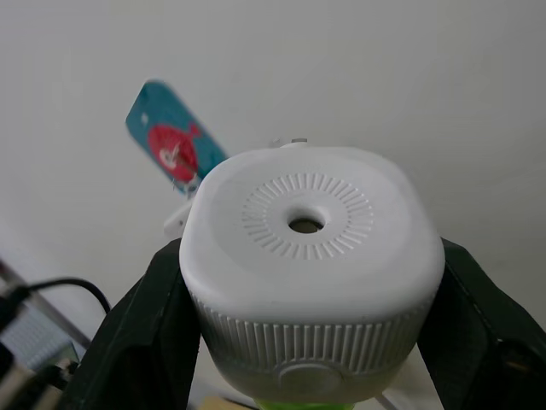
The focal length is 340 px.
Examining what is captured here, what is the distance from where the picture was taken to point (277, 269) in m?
0.065

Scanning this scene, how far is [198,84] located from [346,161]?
15.1cm

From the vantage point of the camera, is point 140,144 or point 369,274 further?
point 140,144

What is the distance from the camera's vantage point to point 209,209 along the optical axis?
0.077 m

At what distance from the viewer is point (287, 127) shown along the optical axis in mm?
193

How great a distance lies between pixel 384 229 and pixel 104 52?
0.249 meters

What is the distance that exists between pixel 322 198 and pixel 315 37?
0.107 m

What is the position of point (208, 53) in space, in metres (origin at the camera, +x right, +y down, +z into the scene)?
(-0.038, -0.088, 0.192)

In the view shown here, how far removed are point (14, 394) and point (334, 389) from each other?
0.200 m

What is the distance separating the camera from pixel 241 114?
0.675 ft

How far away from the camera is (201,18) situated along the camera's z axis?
0.180 meters

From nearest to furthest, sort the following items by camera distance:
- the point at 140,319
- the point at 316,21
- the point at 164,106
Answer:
the point at 140,319, the point at 316,21, the point at 164,106

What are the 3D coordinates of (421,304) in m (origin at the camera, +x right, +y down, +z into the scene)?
(0.028, 0.019, 0.063)

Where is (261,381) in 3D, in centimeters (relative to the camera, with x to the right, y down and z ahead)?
(-0.3, 3.8, 7.2)

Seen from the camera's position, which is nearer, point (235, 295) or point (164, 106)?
point (235, 295)

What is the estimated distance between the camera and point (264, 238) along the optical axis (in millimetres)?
71

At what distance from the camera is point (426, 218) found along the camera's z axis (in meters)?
0.074

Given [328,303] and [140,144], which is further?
[140,144]

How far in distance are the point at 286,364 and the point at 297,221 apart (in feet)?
0.104

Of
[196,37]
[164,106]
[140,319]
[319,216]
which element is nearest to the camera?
[140,319]

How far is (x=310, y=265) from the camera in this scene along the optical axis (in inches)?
2.58

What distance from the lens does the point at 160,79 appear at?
22.1 cm
